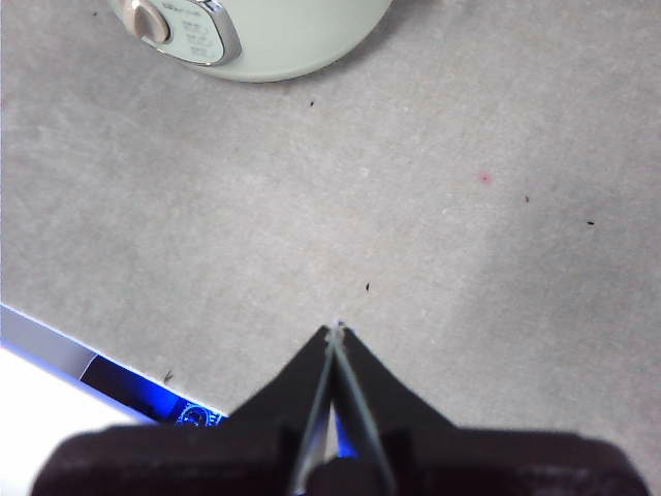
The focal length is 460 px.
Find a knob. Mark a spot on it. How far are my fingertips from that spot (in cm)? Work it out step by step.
Where the fingertips would meet: at (342, 358), depth ≈ 12.3 cm
Knob: at (143, 20), depth ≈ 31.4 cm
Ahead = object depth - fingertip depth = 31.4 - 12.3 = 19.1 cm
Right of the fingertips ≈ -13.2 cm
Down from the fingertips ≈ -18.2 cm
Total distance = √(ahead² + right² + down²) = √(19.1² + (-13.2)² + (-18.2)²) = 29.5 cm
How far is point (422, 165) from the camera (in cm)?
38.8
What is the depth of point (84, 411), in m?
0.343
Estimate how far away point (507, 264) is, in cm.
36.6
